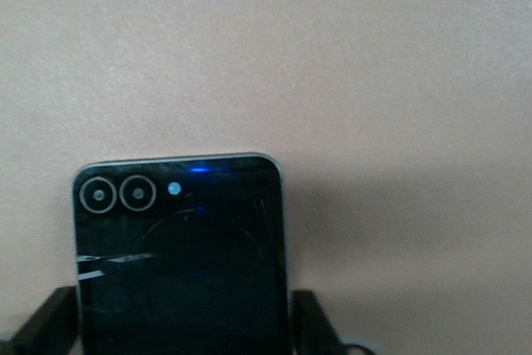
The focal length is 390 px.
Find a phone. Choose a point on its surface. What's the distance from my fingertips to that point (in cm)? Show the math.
Where the fingertips would meet: at (188, 301), depth ≈ 16.4 cm
Phone: at (183, 293), depth ≈ 12.9 cm
Ahead = object depth − fingertip depth = 12.9 − 16.4 = -3.5 cm
Right of the fingertips ≈ 0.1 cm
Down from the fingertips ≈ -1.5 cm
Distance = √(ahead² + right² + down²) = √((-3.5)² + 0.1² + (-1.5)²) = 3.8 cm
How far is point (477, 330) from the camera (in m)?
0.145
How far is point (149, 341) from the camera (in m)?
0.129
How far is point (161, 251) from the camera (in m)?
0.129
